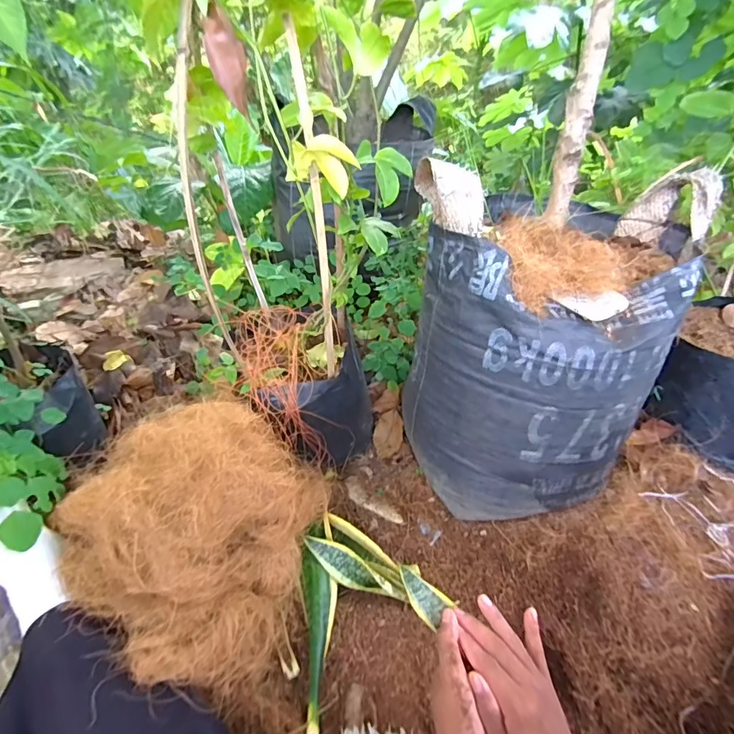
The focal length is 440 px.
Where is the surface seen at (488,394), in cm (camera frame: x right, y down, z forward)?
(16.6, 3.8, 60.1)

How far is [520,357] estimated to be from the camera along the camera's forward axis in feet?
1.834

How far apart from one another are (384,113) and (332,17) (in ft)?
3.307

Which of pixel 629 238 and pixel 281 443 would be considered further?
pixel 629 238

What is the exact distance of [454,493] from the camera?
705 mm

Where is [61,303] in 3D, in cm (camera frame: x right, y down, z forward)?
(-72.5, -15.0, 104.8)

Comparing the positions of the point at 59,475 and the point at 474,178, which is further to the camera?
the point at 59,475

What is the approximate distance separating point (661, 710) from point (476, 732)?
323mm

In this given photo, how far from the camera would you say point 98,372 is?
2.884 ft

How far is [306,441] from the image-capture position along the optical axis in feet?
2.284

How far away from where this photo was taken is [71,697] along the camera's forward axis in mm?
465

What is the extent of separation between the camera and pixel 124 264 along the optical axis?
4.241 ft

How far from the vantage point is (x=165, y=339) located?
0.966 m

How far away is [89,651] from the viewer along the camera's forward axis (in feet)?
1.632

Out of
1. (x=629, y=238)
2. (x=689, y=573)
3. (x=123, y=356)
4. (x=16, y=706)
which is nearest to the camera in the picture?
(x=16, y=706)

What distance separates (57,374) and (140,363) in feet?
0.641

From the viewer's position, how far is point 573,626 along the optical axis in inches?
23.46

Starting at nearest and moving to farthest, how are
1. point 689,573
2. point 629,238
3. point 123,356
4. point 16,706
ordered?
1. point 16,706
2. point 689,573
3. point 629,238
4. point 123,356

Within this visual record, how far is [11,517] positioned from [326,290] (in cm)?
49.1

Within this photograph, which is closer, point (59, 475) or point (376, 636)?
point (376, 636)

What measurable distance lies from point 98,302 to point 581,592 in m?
1.149

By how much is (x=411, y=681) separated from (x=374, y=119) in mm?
1030

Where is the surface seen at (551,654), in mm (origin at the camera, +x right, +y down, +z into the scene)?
(241, 374, 575)
